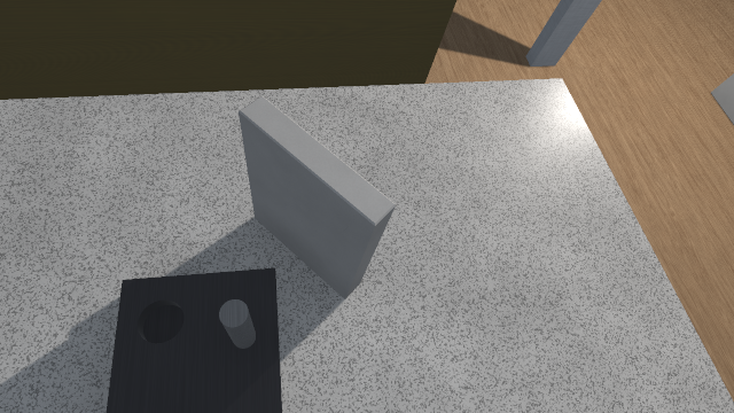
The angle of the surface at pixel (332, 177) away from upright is 89°.
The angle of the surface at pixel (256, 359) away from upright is 90°.
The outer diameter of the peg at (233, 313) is 0.014m.
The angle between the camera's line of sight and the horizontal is 60°.
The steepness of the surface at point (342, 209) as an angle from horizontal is 90°.
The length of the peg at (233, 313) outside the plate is 0.056m.
